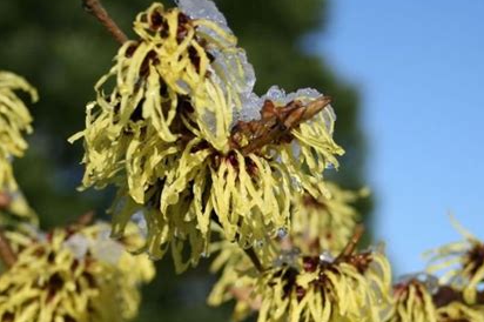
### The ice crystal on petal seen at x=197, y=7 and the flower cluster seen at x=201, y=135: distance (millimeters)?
around 22 mm

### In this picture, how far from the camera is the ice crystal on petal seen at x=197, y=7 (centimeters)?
around 27.7 cm

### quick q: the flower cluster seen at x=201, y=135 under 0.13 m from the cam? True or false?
false

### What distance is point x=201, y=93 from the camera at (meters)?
around 0.267 m

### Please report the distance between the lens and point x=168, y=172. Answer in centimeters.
around 27.4 cm

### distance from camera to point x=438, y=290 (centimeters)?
around 34.1 cm

